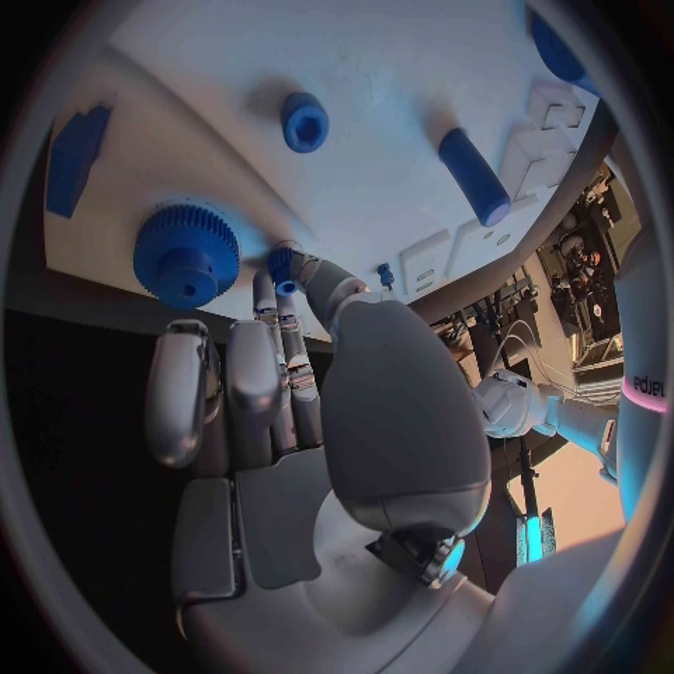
Q1. I want to know how far the spot at column 448, row 221 is from the camera. A rough figure will do.
A1. 137 mm

Q2. Next, the distance between the spot at column 375, row 209 and the small blue gear at column 281, row 264. A rough figure will do.
A2. 64 mm

Q3. Any idea how far the spot at column 448, row 221 is from the spot at column 204, row 225? A rough figure will do.
A3. 181 mm

Q4. How far from the spot at column 306, row 233 is the spot at column 362, row 260? A rough figure will do.
A4. 64 mm

Q5. distance from camera to the spot at column 306, row 233? A rough figure will do.
A5. 113 mm

Q6. i need the depth for the small blue gear at column 281, row 264
A rough figure will do.
A6. 110 mm

Q7. Work out how far the spot at column 362, row 260 is from the camera's viewpoint. A rough figure will do.
A7. 160 mm

Q8. From this vantage point, how far off is the spot at column 204, row 225? A rough figure will do.
A8. 71 mm

